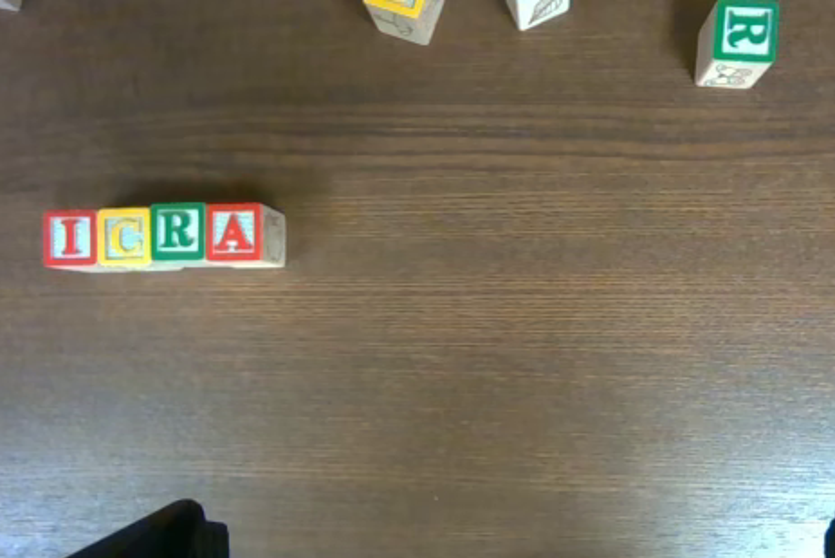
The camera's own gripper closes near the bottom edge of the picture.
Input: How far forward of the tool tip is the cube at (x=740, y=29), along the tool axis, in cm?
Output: 24.8 cm
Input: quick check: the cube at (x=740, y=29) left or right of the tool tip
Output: right
